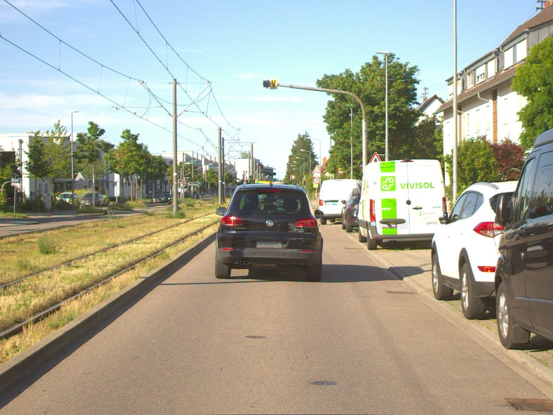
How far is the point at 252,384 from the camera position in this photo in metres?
9.51

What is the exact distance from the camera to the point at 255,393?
356 inches

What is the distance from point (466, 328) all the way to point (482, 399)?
16.5 feet

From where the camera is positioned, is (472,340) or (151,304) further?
(151,304)

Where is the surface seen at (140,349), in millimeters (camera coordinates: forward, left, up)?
(11348, 1303, -1350)

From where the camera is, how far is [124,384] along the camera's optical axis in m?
9.29

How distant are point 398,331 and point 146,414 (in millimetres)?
5664

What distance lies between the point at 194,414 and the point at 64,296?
8.77 m

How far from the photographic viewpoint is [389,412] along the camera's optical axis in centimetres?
851

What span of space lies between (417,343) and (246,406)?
13.1 feet

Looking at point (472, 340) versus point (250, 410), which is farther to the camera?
point (472, 340)

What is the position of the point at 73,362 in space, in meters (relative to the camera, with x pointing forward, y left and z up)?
(10.39, 1.78, -1.35)

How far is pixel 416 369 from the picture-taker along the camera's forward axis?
10555 mm

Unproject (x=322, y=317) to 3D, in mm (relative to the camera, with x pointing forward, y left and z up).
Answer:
(14602, -569, -1351)

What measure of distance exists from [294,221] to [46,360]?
31.5 ft

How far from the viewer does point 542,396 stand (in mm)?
9194

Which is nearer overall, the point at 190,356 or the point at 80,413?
the point at 80,413

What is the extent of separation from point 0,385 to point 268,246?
36.5 feet

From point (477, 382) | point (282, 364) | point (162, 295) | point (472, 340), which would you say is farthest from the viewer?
point (162, 295)

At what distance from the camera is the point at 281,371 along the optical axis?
1014cm

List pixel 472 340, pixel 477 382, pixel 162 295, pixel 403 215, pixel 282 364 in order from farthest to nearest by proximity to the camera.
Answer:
pixel 403 215
pixel 162 295
pixel 472 340
pixel 282 364
pixel 477 382

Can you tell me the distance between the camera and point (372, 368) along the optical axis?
414 inches

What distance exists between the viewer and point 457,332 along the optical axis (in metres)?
13.4
